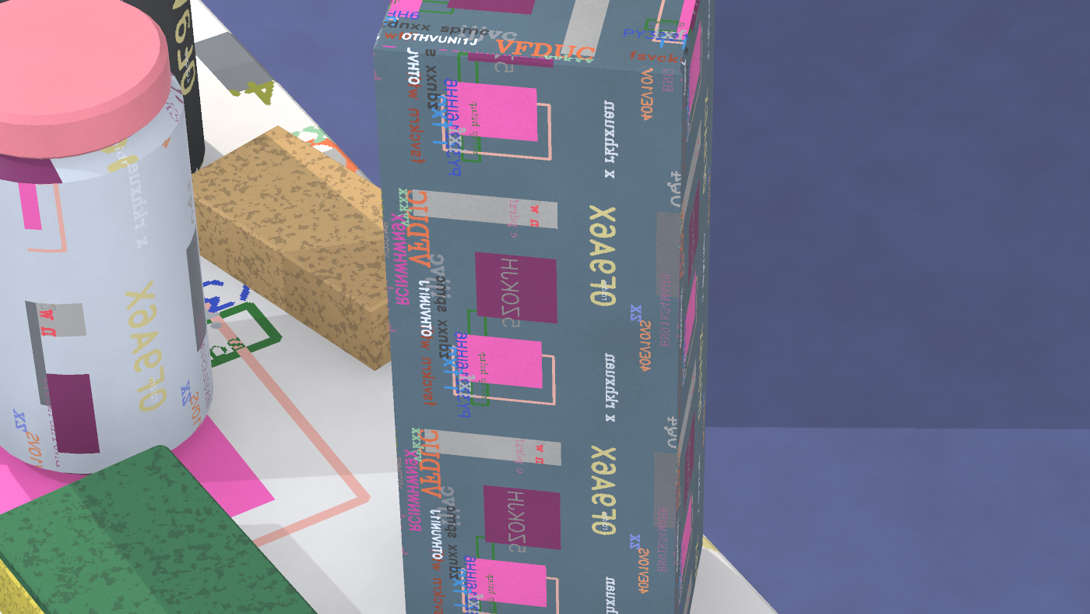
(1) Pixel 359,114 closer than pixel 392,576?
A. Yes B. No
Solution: B.
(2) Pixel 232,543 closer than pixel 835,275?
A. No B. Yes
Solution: B.
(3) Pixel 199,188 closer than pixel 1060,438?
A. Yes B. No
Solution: A.
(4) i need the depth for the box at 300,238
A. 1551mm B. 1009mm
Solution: B.
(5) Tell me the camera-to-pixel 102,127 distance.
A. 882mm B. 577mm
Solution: A.
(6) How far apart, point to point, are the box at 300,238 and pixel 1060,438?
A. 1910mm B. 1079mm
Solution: B.
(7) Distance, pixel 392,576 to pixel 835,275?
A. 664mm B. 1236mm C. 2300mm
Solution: B.
